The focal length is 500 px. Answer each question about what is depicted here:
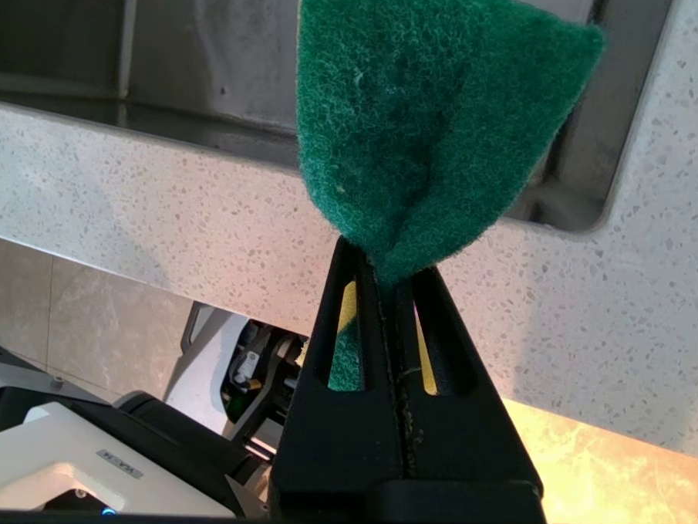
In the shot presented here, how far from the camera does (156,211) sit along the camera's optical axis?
34.1 cm

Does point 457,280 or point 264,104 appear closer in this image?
point 457,280

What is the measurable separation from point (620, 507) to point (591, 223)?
3.997 feet

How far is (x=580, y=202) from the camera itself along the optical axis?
1.054 feet

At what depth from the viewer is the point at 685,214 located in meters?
0.26

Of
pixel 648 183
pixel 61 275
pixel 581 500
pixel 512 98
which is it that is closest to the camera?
pixel 512 98

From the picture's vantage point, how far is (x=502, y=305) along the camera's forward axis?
292 mm

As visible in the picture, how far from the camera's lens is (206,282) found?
0.34 m

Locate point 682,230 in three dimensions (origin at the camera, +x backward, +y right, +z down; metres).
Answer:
(-0.260, 0.172, -0.016)

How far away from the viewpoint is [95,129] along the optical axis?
0.34 metres

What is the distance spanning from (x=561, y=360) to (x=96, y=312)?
1.56 metres

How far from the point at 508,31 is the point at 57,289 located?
69.70 inches

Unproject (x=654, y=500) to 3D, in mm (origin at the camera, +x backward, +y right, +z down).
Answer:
(-1180, 718, 561)

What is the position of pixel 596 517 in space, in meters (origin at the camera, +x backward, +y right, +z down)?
(-1.222, 0.604, 0.624)

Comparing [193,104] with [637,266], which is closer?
[637,266]

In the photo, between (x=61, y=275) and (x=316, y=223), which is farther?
(x=61, y=275)

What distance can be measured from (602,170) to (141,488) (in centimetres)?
39.4

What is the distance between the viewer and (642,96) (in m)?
0.26

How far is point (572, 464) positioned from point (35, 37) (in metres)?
1.34

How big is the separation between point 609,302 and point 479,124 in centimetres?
21.8

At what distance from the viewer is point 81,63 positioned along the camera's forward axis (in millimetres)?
512

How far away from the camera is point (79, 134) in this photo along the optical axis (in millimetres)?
346

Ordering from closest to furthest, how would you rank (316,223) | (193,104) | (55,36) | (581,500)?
(316,223)
(55,36)
(193,104)
(581,500)
